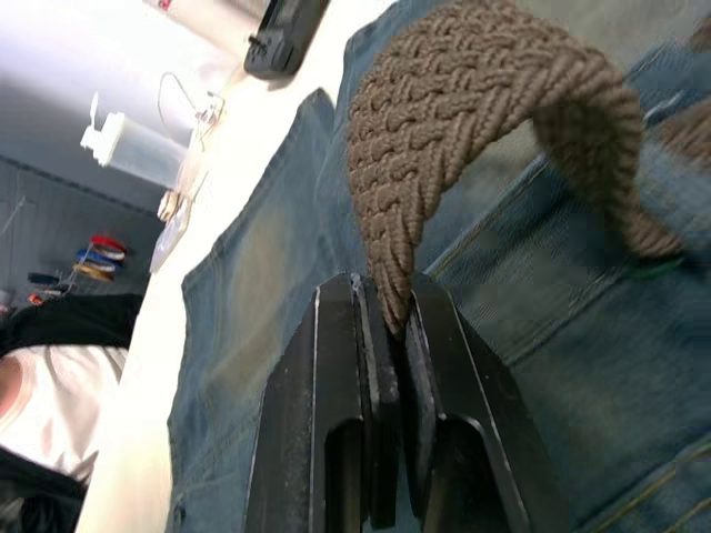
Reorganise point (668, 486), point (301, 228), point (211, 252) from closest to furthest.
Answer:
point (668, 486), point (301, 228), point (211, 252)

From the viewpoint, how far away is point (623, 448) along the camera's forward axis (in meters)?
0.099

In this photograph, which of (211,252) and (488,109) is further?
(211,252)

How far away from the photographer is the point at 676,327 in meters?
0.098

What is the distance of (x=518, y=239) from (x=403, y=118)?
3.04 inches

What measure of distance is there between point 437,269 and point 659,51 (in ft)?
0.295

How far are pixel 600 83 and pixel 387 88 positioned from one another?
3.4cm

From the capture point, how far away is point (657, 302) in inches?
4.02

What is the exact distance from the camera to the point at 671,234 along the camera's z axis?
9.8cm

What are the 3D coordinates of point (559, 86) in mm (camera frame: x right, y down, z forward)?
(30, -26, 64)

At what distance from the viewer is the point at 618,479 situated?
98mm

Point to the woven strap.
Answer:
(467, 123)

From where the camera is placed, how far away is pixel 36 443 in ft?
3.410

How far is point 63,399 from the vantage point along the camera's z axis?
111.9 cm

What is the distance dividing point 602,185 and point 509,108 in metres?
0.042

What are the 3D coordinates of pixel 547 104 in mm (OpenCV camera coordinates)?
(29, -24, 65)

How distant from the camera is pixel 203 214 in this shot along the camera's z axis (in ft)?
1.942

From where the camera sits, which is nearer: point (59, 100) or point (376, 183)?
point (376, 183)
